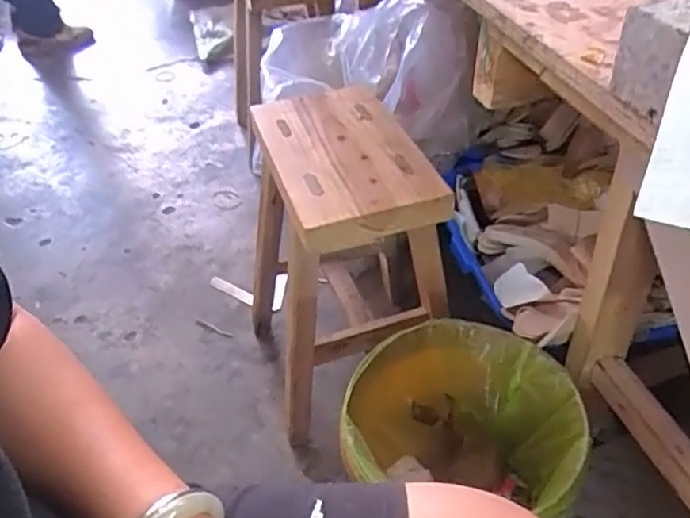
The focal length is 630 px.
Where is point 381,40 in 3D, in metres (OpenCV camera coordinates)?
(0.068, -0.406, 1.168)

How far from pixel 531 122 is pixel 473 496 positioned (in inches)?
41.67

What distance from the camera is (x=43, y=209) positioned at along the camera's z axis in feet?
5.102

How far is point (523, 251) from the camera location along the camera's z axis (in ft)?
3.574

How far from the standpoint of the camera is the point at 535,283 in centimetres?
97.7

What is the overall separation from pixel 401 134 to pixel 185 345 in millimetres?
606

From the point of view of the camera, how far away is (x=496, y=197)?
1.272 meters

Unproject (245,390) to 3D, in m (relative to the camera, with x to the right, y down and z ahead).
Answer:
(-0.175, 0.232, 1.107)

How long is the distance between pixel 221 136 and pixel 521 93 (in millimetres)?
1364

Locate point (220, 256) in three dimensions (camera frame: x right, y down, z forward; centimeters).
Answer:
(-27.5, -0.5, 138.3)

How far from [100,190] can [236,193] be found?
1.259 feet

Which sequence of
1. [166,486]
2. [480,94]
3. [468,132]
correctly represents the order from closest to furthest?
1. [166,486]
2. [480,94]
3. [468,132]

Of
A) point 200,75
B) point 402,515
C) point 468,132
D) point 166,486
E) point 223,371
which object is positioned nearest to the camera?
point 166,486

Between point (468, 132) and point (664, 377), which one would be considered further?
point (468, 132)

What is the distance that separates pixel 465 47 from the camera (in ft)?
3.603

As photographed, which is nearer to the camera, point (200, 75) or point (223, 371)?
point (223, 371)

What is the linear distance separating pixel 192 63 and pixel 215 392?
148.7 centimetres

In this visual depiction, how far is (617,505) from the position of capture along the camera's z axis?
901mm

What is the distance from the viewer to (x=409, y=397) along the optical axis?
2.717ft

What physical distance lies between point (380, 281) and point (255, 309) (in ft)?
0.808

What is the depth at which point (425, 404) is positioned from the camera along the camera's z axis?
32.55 inches

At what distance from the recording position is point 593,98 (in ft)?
1.291

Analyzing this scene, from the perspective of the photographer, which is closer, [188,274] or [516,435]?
[516,435]
